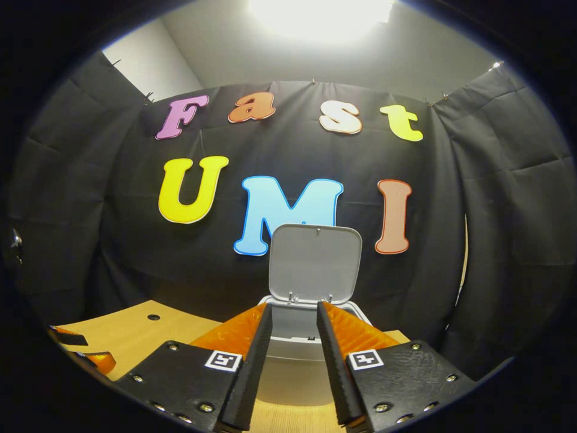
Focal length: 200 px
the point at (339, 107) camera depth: 28.2 inches.
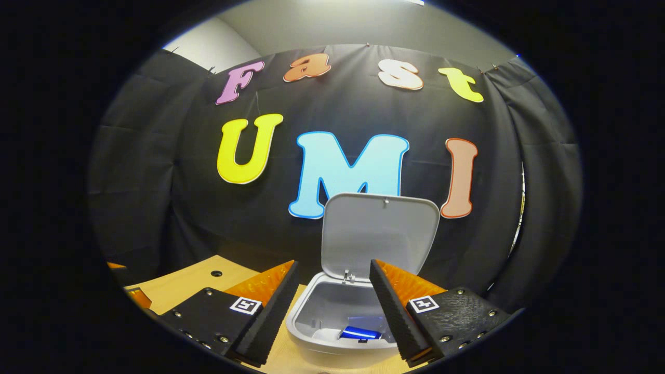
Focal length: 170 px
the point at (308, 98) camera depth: 19.9 inches.
